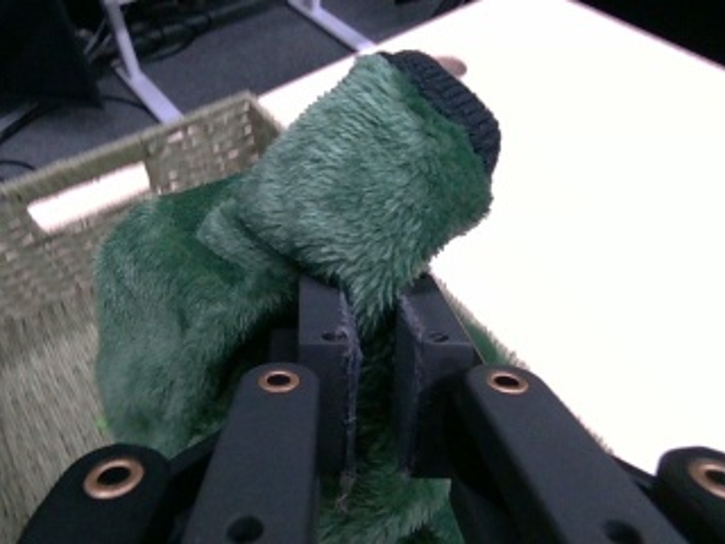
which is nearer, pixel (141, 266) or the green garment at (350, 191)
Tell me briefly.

Closer: the green garment at (350, 191)

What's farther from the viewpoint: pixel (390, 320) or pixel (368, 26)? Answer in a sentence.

That would be pixel (368, 26).

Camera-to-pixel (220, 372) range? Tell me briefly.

Looks like 3.7 inches.

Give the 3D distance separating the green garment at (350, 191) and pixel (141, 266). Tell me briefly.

Somewhere around 2.3 inches.

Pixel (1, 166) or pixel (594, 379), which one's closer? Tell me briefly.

Going with pixel (594, 379).

